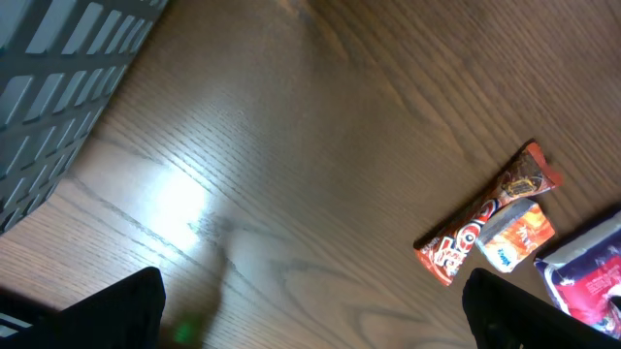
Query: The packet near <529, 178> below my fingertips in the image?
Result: No.
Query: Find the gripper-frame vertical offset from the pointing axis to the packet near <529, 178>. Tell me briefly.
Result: Shift 7.3 cm down.
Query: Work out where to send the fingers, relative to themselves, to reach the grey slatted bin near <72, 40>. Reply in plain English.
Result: 11.5 cm left, 6.5 cm up and 9.2 cm forward from the fingertips.
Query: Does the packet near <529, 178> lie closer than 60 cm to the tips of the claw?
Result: Yes
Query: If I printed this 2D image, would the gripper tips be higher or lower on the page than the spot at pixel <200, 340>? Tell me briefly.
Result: The gripper tips are higher in the 2D image.
